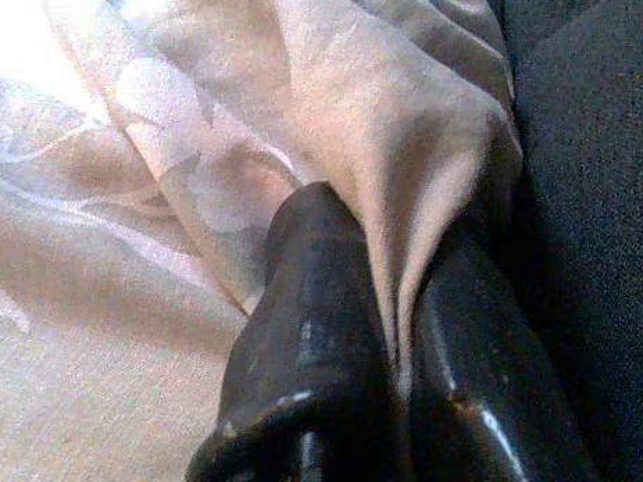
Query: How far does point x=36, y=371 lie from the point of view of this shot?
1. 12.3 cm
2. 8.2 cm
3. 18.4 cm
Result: 2. 8.2 cm
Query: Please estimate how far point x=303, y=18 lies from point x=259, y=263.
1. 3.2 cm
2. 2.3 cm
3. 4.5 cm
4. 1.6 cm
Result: 3. 4.5 cm
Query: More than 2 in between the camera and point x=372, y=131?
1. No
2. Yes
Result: 2. Yes
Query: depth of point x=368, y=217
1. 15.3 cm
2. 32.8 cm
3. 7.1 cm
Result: 3. 7.1 cm
